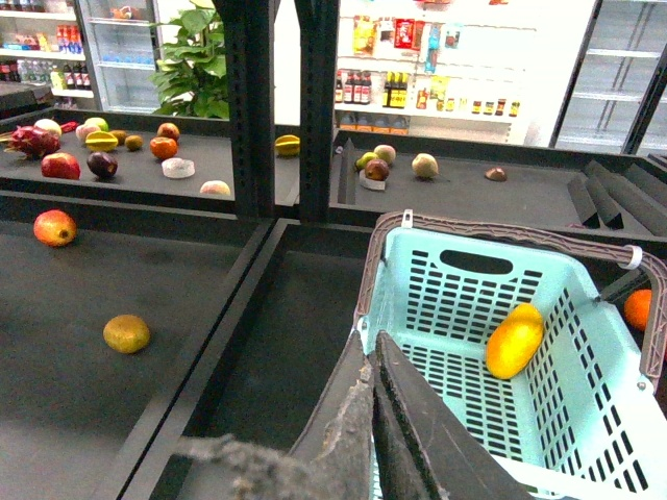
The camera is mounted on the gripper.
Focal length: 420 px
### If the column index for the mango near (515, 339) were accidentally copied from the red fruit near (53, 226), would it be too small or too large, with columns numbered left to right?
Too small.

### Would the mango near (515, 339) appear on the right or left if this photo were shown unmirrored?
Right.

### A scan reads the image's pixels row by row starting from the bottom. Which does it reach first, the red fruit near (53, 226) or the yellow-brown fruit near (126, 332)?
The yellow-brown fruit.

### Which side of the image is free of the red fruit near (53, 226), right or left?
Right.

